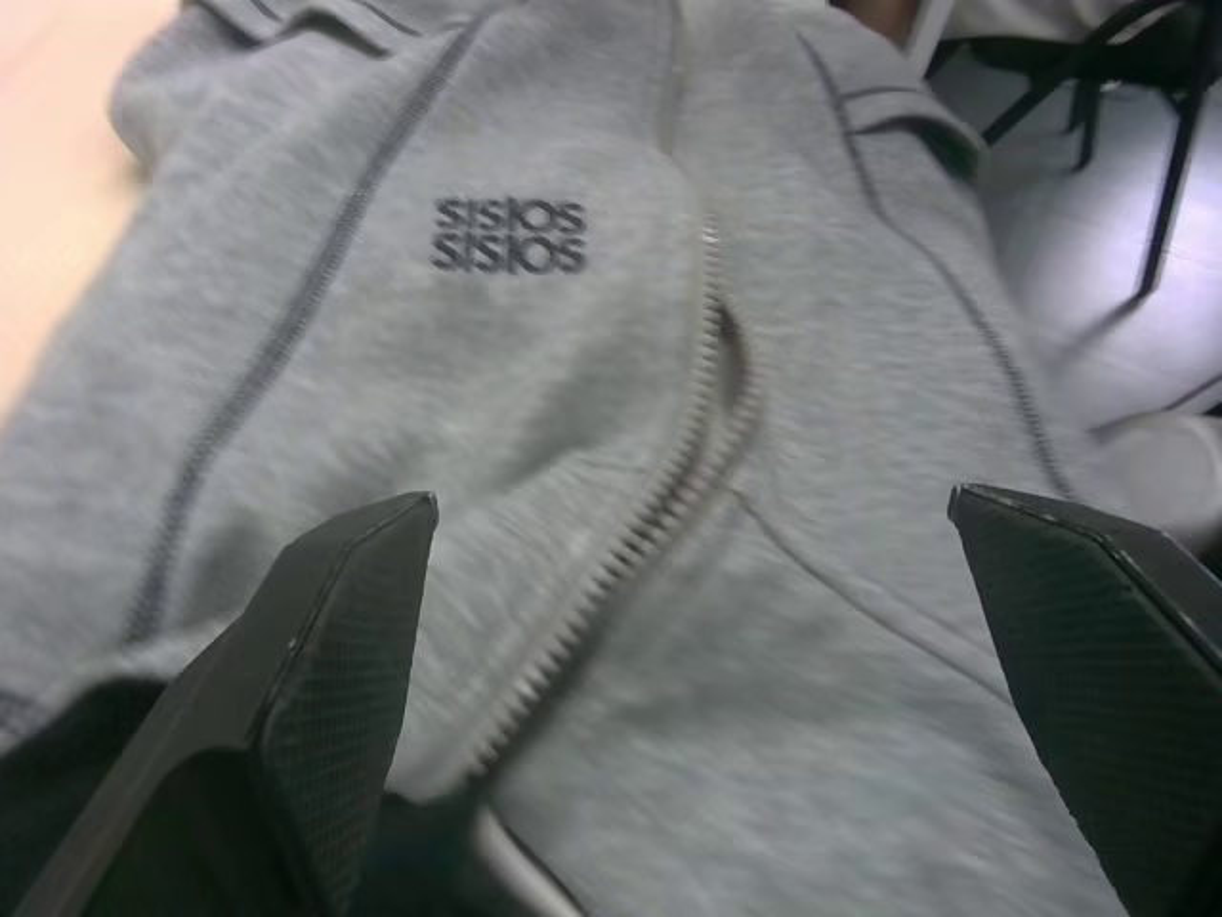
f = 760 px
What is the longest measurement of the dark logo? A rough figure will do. Physically, the dark logo is about 4 cm in length.
